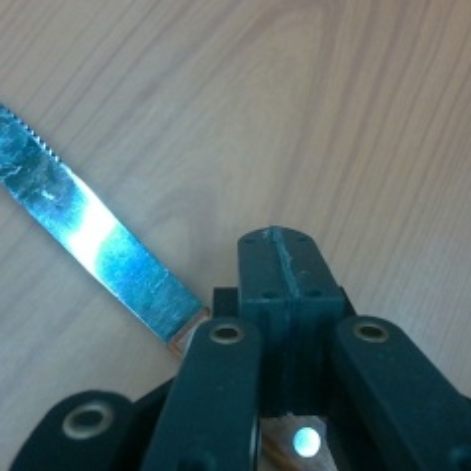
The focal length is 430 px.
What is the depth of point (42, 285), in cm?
10.8
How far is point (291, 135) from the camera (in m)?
0.129
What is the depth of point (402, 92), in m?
0.138
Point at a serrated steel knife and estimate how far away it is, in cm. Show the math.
Location: (40, 190)
Edge pixels: (23, 205), (65, 165)
Span in the image = √((65 − 23)² + (205 − 165)²) = 58 px
Actual span ≈ 1.5 cm
Distance from the camera = focal length × actual span / span in the image = 430 × 1.5 / 58 = 11.1 cm
